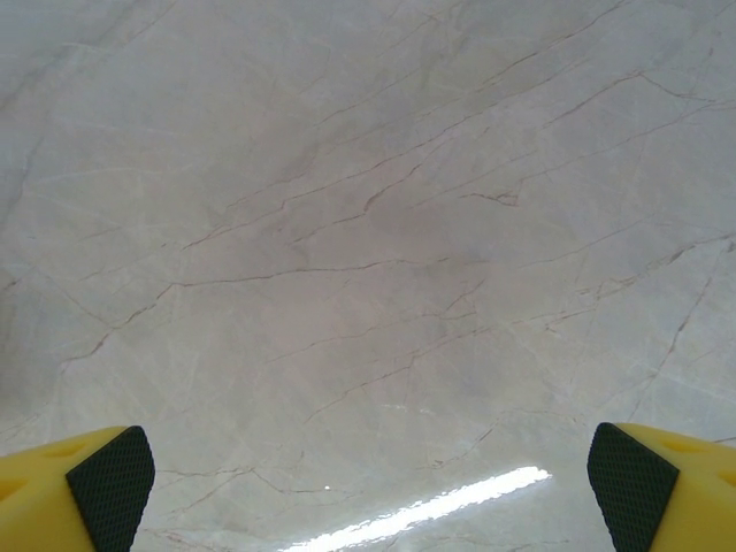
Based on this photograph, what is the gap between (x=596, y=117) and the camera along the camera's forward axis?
167mm

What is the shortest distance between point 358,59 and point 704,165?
135mm

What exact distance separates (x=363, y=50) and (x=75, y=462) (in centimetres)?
17.1

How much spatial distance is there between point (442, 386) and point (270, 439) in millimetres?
75

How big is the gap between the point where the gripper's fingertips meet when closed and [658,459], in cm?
5.1

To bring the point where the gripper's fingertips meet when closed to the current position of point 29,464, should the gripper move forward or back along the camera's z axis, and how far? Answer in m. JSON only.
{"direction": "back", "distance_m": 0.019}

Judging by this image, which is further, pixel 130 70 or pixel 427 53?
pixel 130 70

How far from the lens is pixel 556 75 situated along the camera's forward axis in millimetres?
169

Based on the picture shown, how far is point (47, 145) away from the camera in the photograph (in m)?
0.208

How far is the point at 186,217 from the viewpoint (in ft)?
0.642

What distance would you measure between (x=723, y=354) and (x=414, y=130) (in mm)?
139

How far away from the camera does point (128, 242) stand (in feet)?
0.658

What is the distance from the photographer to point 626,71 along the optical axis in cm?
16.5

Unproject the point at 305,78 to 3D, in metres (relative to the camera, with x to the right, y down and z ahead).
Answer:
(-0.024, -0.082, 0.187)

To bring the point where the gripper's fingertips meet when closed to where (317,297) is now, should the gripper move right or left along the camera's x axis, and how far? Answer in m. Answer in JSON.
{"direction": "left", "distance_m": 0.020}

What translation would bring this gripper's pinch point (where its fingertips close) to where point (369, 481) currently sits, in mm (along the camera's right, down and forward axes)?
(1, 47, 88)

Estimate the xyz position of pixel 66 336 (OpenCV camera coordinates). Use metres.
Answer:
(-0.136, 0.027, 0.206)

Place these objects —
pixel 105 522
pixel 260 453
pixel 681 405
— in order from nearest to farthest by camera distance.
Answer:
pixel 105 522 → pixel 681 405 → pixel 260 453

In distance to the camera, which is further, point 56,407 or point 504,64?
point 56,407

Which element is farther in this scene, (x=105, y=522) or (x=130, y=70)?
(x=130, y=70)

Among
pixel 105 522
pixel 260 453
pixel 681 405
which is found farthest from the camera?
pixel 260 453

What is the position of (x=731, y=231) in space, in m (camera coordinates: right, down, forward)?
(0.131, -0.016, 0.159)

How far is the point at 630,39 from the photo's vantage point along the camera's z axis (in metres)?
0.165

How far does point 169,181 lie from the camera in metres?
0.197

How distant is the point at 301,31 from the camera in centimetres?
18.7

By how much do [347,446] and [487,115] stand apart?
0.142 meters

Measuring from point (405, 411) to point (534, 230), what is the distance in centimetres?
8.6
